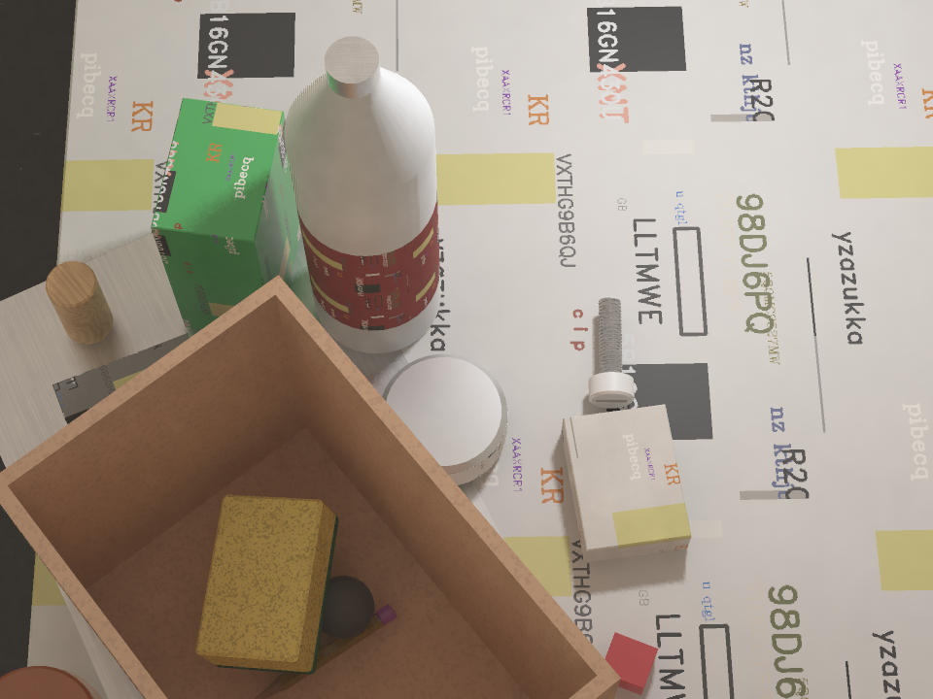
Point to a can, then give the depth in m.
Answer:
(452,412), 1.251 m

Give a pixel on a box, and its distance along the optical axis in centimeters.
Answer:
[625,483], 124.0 centimeters

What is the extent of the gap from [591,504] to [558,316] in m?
0.150

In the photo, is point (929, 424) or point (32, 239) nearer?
point (929, 424)

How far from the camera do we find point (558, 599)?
1.239 metres

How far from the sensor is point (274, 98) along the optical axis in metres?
1.385

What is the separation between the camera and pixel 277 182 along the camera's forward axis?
1.216 meters

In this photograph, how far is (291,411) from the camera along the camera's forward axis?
1239 mm

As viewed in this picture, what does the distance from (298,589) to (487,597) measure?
0.122m

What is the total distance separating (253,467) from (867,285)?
17.48 inches

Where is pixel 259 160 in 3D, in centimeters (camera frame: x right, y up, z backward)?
(-13.0, 11.8, -118.7)

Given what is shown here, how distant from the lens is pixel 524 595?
1.024 meters

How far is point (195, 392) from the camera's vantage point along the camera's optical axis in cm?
111.2

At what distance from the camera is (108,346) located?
1.308m

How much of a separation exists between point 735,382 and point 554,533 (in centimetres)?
16.6

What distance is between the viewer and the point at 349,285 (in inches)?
47.50

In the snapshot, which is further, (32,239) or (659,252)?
(32,239)

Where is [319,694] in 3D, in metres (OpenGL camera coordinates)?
(-0.094, -0.220, -1.211)

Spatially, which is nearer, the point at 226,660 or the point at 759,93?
the point at 226,660
